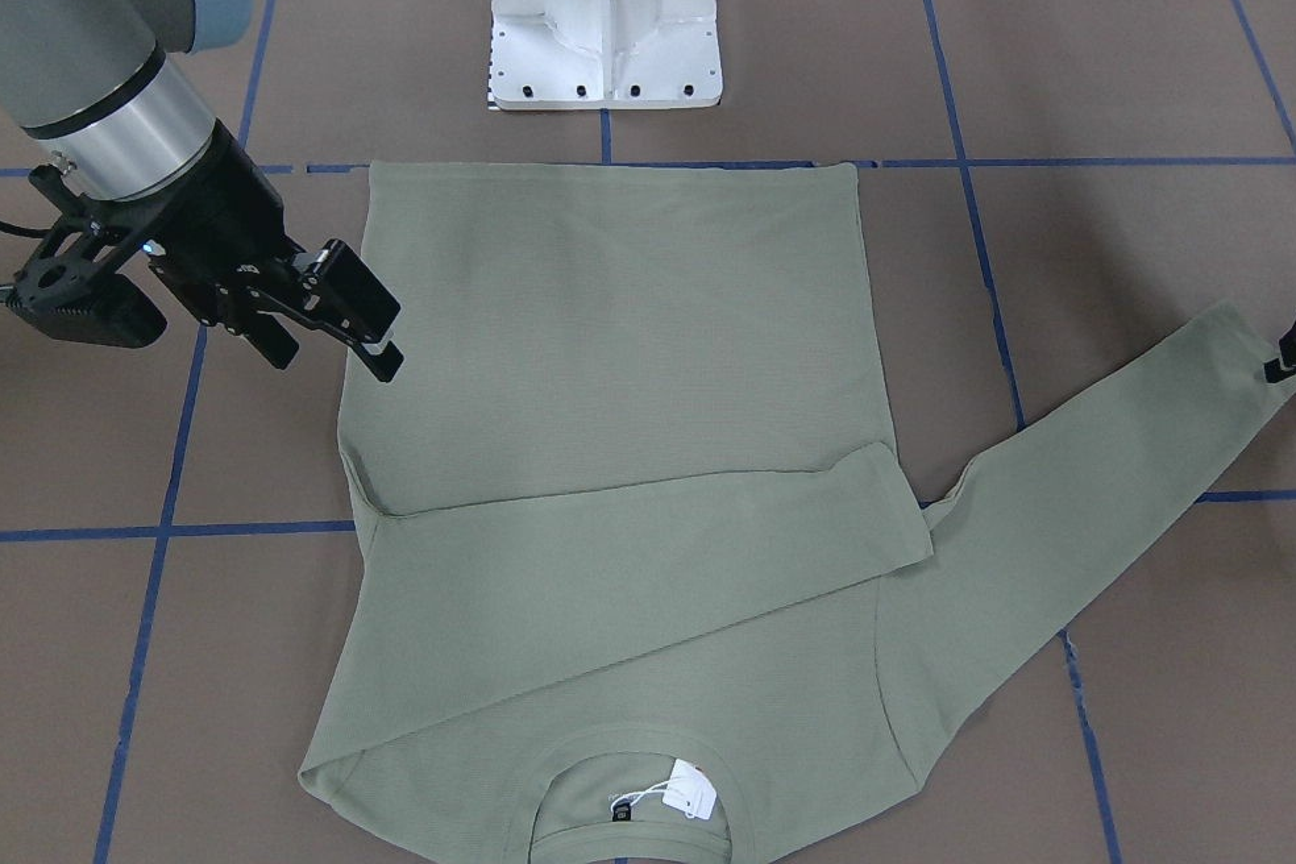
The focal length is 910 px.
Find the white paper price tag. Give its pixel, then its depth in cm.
(689, 790), 73.8 cm
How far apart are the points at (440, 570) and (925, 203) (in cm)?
64.1
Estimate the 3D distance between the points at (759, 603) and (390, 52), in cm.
75.7
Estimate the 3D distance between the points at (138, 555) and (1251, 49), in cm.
135.4
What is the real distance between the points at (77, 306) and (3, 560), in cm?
51.8
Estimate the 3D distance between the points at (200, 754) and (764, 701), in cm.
46.1
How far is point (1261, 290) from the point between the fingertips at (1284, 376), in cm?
10.6
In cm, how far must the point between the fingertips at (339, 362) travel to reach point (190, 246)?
14.3
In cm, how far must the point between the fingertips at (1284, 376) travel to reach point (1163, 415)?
14.3
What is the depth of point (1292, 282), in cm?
97.7
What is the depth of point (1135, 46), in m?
1.117
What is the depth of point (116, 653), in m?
0.762
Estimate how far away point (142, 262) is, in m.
0.922
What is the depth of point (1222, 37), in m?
1.124
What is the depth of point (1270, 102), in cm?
108.1
